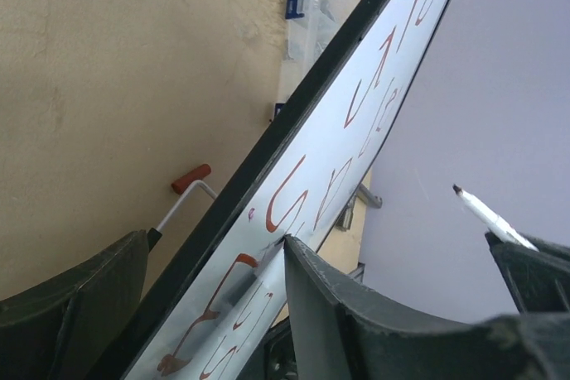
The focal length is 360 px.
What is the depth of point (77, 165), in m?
0.229
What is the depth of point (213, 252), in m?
0.100
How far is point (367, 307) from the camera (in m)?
0.075
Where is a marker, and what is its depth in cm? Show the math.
Pixel: (497, 224)
Edges: (453, 187), (520, 244)
Size in the image = sqrt((520 - 453)^2 + (244 - 187)^2) = 88 px
True size ≈ 5.6 cm
Distance = focal length * true size / size in the image = 360 * 5.6 / 88 = 22.9 cm
